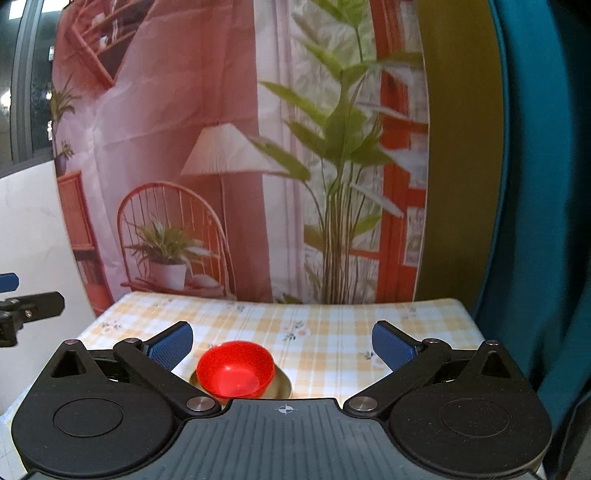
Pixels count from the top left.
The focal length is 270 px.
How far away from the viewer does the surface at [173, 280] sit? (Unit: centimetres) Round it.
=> ~84 centimetres
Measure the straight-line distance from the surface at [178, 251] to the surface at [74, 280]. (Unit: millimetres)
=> ~738 millimetres
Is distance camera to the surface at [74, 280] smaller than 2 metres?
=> yes
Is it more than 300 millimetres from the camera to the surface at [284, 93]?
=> yes
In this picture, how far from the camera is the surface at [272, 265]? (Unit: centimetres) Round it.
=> ~76 centimetres
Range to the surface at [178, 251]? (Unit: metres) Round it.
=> ~0.80 metres
